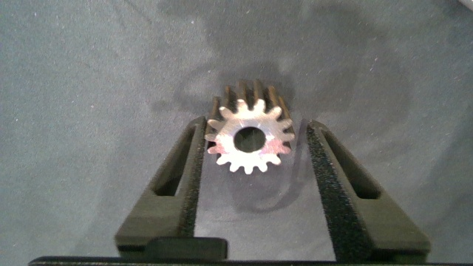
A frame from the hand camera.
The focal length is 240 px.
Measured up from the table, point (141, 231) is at 0.08 m.
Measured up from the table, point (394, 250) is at 0.08 m.
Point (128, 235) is 0.08 m above the table.
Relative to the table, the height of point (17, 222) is 0.00 m.
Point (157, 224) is 0.07 m above the table.
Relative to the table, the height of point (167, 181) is 0.06 m.
